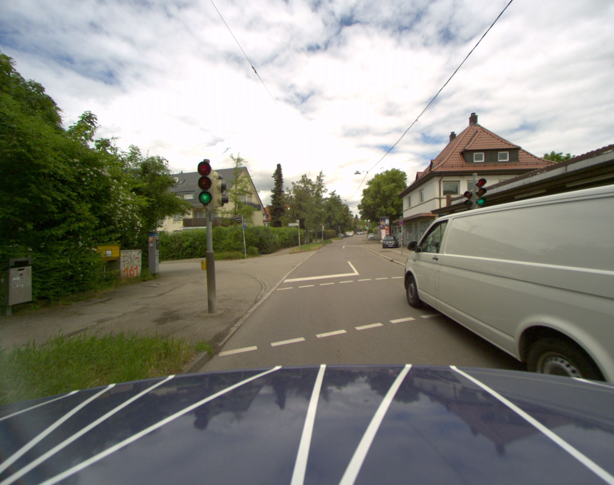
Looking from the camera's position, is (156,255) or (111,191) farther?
(156,255)

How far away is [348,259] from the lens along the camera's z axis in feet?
64.4

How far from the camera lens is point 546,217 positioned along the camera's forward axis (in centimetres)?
1032

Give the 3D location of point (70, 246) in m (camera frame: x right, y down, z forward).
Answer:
(-5.67, 0.10, 6.53)

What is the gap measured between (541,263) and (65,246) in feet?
29.9

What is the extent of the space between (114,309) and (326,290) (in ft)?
18.7

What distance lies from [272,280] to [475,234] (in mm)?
7854

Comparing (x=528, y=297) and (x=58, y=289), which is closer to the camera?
(x=528, y=297)

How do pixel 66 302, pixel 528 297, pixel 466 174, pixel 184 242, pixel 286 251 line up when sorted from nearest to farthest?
pixel 528 297 → pixel 66 302 → pixel 466 174 → pixel 286 251 → pixel 184 242

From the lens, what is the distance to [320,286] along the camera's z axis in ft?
30.0

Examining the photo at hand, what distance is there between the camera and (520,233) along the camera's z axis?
242cm

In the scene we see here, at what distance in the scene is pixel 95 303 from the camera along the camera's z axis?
6.94 metres

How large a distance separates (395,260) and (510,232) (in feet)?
52.4

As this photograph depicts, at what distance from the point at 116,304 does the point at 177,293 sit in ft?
5.35

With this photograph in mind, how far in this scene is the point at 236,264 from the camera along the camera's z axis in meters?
17.8

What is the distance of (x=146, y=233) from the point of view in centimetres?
1153

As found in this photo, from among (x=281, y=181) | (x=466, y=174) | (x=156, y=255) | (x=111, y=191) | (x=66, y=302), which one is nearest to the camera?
(x=66, y=302)

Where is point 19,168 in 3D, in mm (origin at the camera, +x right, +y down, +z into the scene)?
(-5609, -1458, 5347)

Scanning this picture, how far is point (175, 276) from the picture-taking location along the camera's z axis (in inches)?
503

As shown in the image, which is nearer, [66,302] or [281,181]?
[66,302]

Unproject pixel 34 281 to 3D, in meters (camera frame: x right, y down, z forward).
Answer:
(-5.75, 0.83, 5.81)

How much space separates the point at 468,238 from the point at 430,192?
2118 centimetres

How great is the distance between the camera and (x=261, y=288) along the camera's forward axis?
861 centimetres
